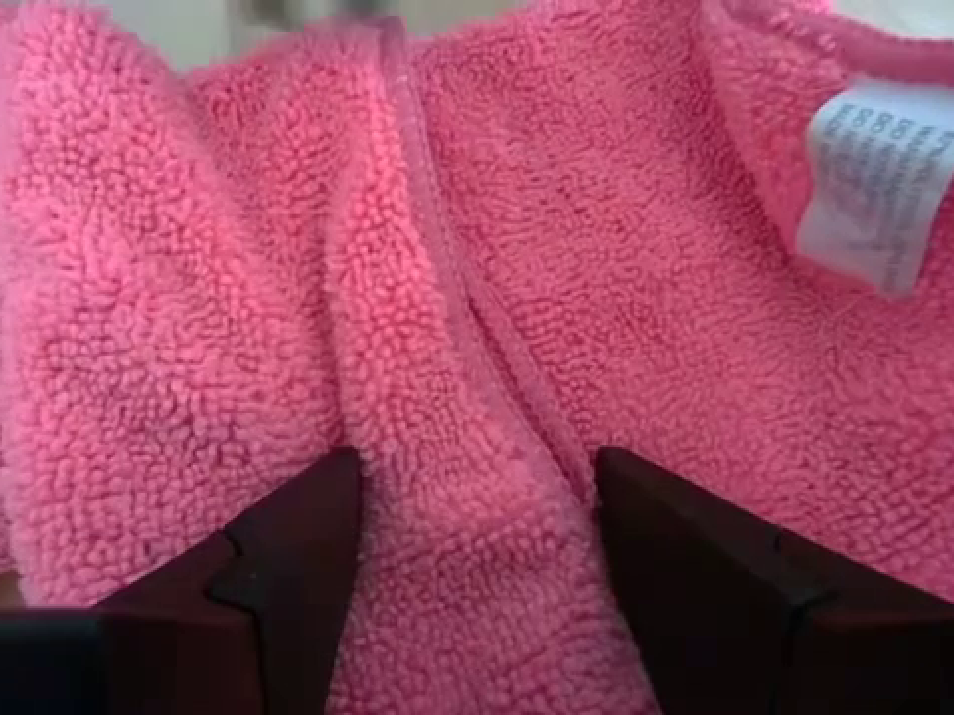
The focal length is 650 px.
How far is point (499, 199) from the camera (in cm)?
12.7
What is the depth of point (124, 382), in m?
0.096
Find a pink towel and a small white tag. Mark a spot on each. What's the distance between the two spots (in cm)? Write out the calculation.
Pink towel: pixel (424, 249), depth ≈ 10.7 cm
Small white tag: pixel (893, 132), depth ≈ 9.5 cm
Difference in the image plane ≈ 7.1 cm
Depth difference = 10.7 − 9.5 = 1.2 cm
Straight-line distance = √(difference in the image plane² + depth difference²) = √(7.1² + 1.2²) = 7.2 cm
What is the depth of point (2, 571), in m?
0.106
